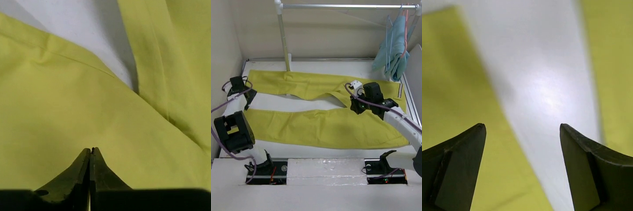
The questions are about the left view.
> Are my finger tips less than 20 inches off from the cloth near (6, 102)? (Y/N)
Y.
